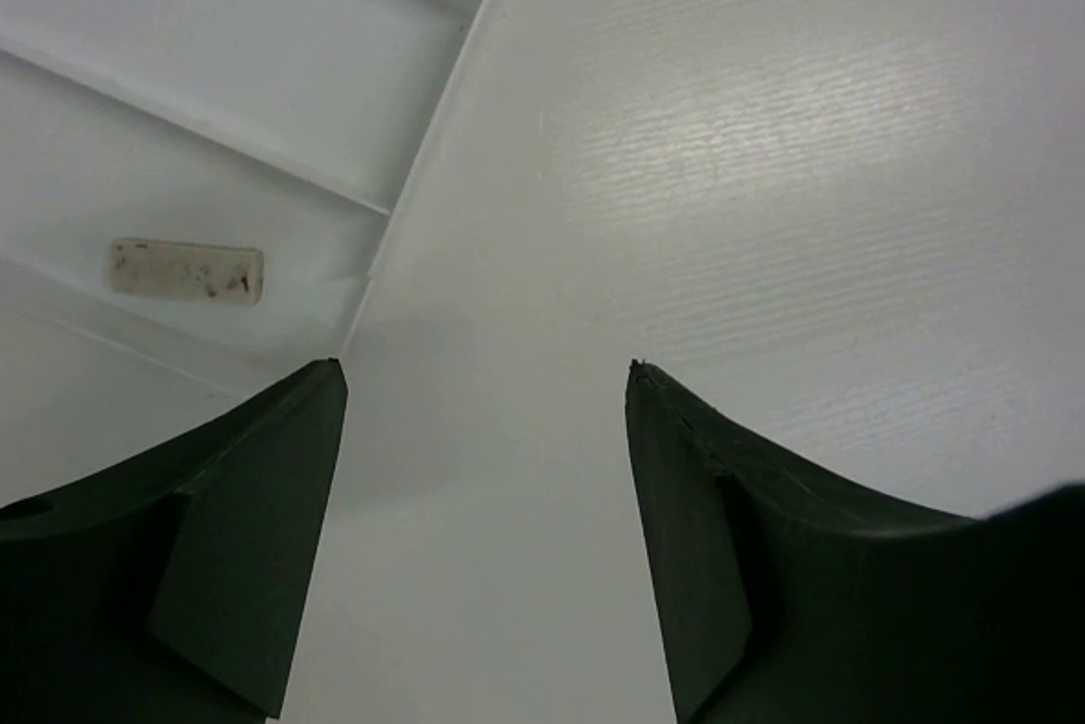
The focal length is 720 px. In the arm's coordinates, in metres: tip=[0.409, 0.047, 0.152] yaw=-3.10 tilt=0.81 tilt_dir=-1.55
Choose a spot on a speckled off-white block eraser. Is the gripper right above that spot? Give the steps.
Speckled off-white block eraser: at (156, 270)
Spot straight below the gripper: (488, 316)
Offset right in the image ≈ -0.126 m
Offset up in the image ≈ 0.020 m
Image right, in the arm's axes = (cos(yaw), sin(yaw)) = (cos(-3.10), sin(-3.10)) = (-0.999, -0.042)
Image up, in the arm's axes = (-sin(yaw), cos(yaw)) = (0.042, -0.999)
Move = offset right * image right + offset up * image up = -0.126 * (-0.999, -0.042) + 0.020 * (0.042, -0.999) = (0.127, -0.015) m
Target = tip + move = (0.409, 0.047) + (0.127, -0.015) = (0.536, 0.032) m
Length of the move = sqrt(0.127^2 + (-0.015)^2) = 0.128 m
Lined up (within 0.02 m)? 0.128 >= 0.02, so no
